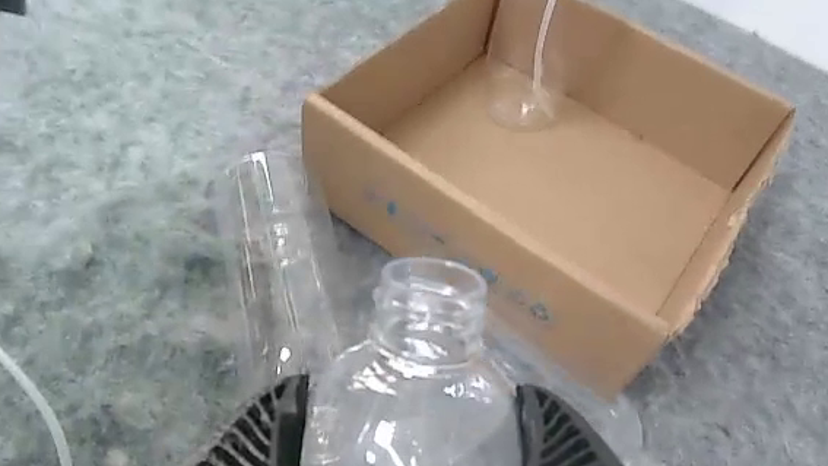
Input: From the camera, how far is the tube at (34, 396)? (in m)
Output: Roughly 0.242 metres.
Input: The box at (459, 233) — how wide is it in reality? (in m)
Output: Roughly 0.193 metres.
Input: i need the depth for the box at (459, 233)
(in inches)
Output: Roughly 11.2 inches.
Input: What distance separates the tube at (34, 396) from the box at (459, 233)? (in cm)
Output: Roughly 17.4 centimetres.
